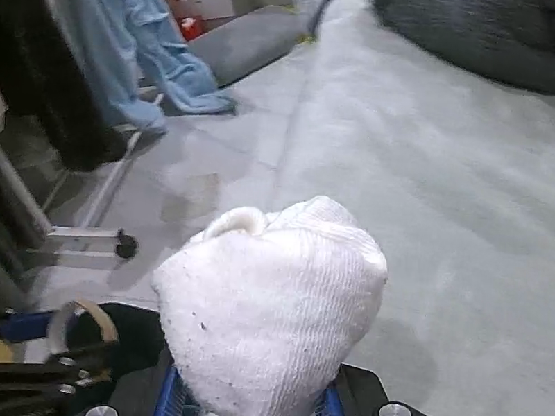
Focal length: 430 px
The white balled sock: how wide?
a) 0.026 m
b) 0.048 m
b)
